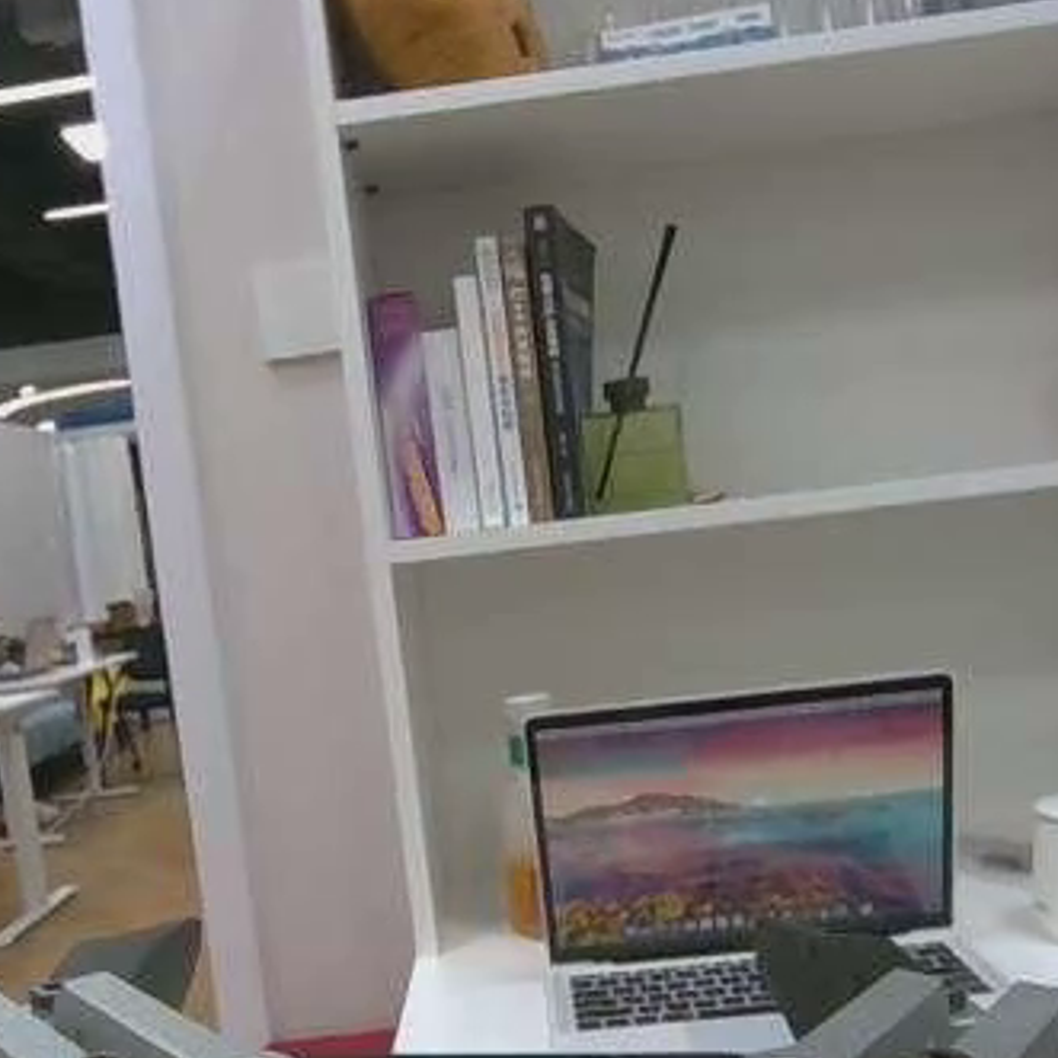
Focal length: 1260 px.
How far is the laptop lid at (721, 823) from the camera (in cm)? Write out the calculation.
Physical span ≈ 29.4 cm
Endpoints: (539, 842), (949, 800)
Span in pixels = √((949 - 539)² + (842 - 800)²) = 412 px
Distance from the camera = focal length · physical span / span in pixels = 1260 · 29.4 / 412 = 89.9 cm
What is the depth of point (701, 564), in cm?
122.6
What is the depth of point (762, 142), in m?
1.142
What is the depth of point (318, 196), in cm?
122.4
